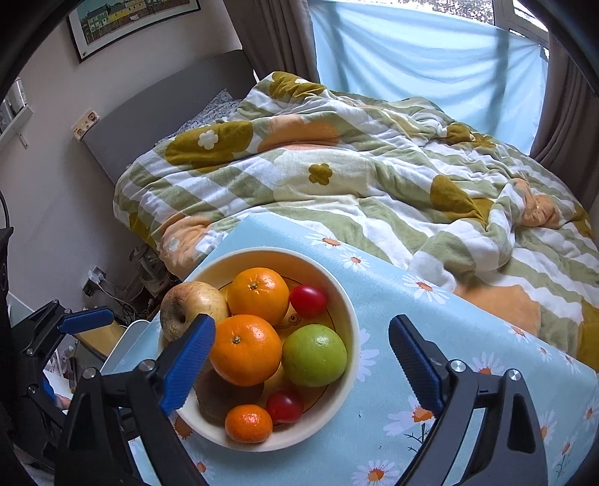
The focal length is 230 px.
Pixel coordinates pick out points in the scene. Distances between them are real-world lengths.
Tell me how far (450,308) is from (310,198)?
0.469m

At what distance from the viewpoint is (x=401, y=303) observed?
0.708 ft

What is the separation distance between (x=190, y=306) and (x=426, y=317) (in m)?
0.222

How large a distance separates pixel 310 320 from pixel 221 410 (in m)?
0.118

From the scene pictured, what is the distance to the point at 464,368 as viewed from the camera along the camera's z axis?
63 mm

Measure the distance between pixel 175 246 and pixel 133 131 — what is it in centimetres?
72.5

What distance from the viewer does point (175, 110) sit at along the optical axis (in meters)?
0.882

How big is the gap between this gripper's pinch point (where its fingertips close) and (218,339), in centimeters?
7.1

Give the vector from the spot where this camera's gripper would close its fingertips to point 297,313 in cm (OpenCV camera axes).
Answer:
(-0.3, 1.9, 8.7)

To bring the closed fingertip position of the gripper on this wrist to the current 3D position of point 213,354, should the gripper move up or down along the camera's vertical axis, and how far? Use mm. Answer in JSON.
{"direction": "down", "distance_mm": 38}

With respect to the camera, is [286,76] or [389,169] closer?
[389,169]

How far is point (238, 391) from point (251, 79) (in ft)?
5.262

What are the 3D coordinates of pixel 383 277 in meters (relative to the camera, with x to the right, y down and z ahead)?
(0.091, 0.024, 0.238)

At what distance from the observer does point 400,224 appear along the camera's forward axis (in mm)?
484

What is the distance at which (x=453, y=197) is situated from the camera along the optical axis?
1.496 feet

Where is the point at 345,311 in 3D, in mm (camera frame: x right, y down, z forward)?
(39, 48, 189)

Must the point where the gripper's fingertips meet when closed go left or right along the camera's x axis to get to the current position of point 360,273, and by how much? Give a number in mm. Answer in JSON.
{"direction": "right", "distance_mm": 65}

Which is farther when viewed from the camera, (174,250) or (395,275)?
(174,250)

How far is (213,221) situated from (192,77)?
3.100 ft

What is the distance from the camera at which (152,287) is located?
1.054m

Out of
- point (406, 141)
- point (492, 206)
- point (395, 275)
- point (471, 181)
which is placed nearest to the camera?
point (395, 275)

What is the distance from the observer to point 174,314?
181mm

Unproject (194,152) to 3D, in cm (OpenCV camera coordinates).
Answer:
(-37.6, -36.8, 69.9)

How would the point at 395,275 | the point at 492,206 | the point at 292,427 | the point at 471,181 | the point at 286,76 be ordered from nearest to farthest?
the point at 292,427, the point at 395,275, the point at 492,206, the point at 471,181, the point at 286,76

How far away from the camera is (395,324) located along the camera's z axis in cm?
10.2

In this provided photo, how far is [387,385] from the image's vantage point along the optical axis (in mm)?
174

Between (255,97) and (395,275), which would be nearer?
(395,275)
